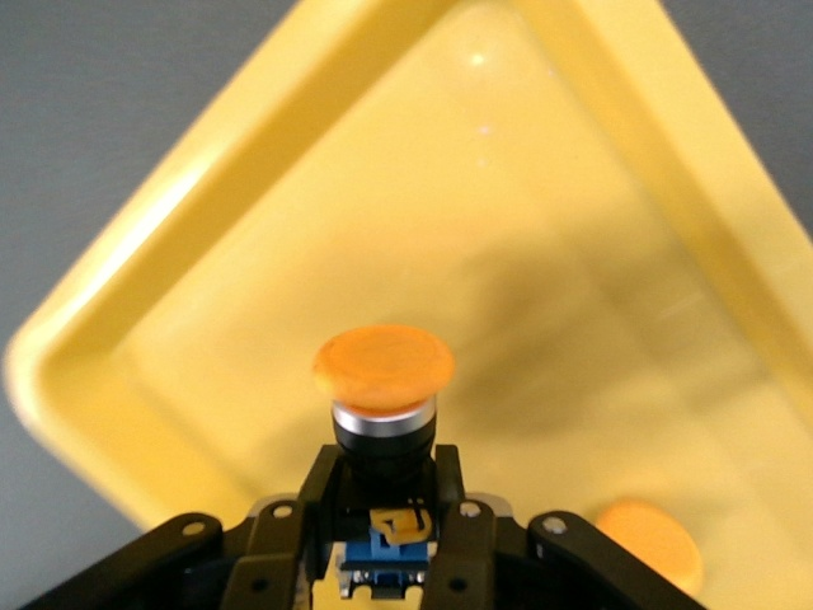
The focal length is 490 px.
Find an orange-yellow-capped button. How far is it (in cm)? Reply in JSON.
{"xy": [388, 367], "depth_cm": 12.5}
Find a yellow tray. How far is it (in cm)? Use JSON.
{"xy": [524, 181], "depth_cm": 16.5}
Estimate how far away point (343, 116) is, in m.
0.16
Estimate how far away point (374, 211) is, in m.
0.18
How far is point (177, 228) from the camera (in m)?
0.16
